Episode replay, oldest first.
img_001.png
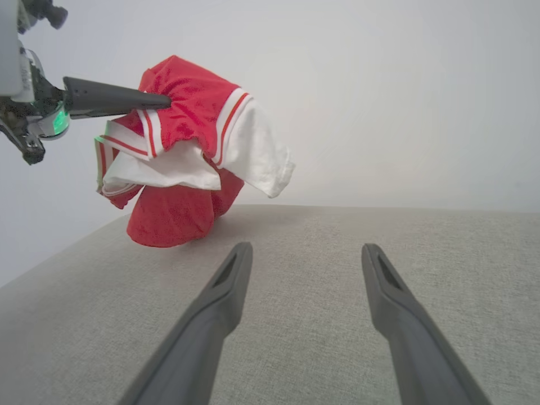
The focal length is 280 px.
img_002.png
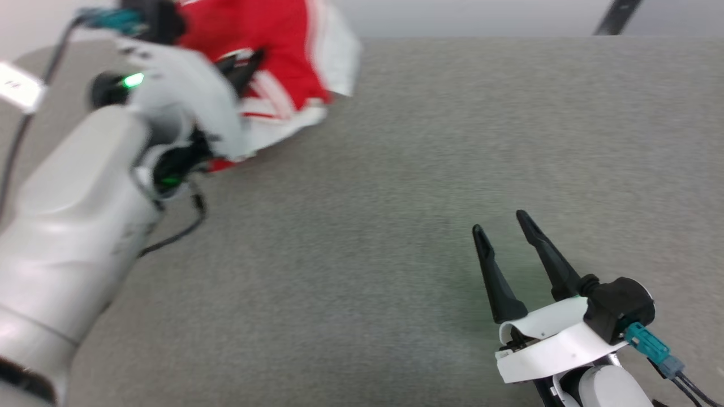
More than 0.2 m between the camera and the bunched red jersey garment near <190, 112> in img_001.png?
Yes
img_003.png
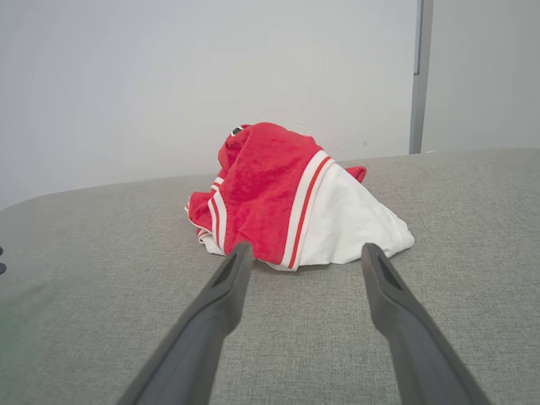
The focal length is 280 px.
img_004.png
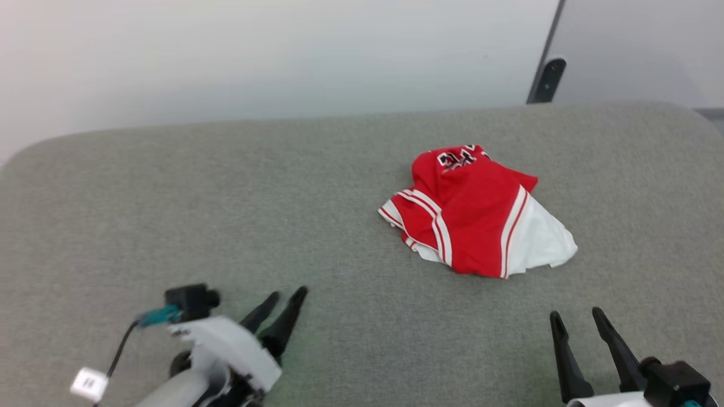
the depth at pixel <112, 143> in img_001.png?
About 0.282 m
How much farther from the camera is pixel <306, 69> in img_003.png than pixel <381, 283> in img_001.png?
0.488 m
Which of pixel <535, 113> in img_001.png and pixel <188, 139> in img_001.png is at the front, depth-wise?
Pixel <188, 139> in img_001.png
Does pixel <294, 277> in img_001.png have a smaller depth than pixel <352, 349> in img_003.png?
No
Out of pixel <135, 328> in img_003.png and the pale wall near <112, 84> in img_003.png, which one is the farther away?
The pale wall near <112, 84> in img_003.png
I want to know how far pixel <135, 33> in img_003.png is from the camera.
About 0.589 m
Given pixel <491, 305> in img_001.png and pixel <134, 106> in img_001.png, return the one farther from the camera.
Pixel <134, 106> in img_001.png
